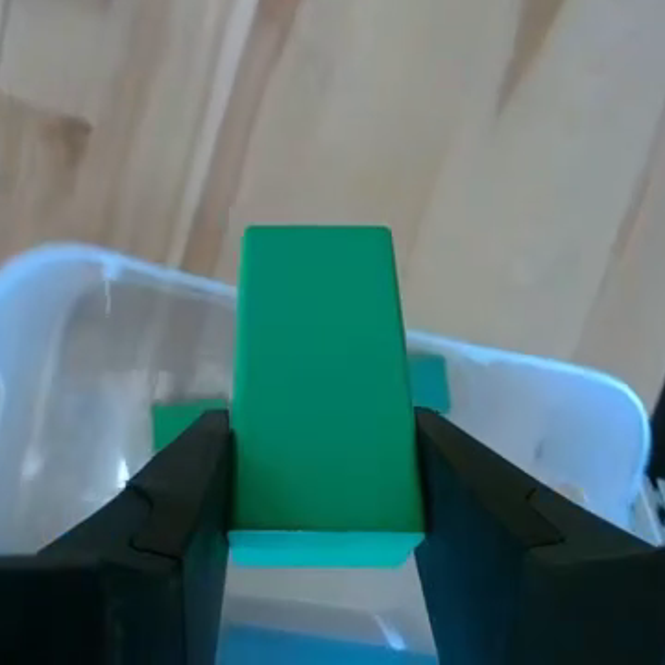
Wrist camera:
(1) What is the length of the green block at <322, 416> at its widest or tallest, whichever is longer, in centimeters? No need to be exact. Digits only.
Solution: 6
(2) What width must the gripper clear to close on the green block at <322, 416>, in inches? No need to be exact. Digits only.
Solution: 1
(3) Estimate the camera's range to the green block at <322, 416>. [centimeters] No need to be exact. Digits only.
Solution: 10
